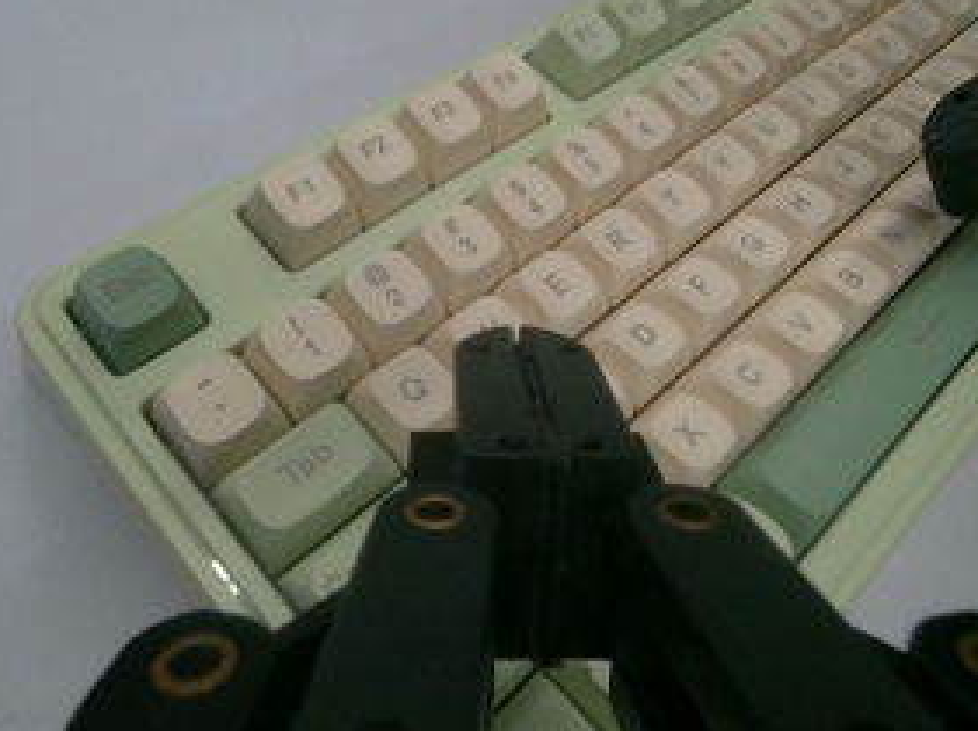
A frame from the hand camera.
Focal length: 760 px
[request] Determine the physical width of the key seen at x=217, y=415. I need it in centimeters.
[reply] 1.8 centimeters
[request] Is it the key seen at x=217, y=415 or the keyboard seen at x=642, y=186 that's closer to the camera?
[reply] the key
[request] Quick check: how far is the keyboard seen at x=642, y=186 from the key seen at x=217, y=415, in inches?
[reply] 4.1 inches
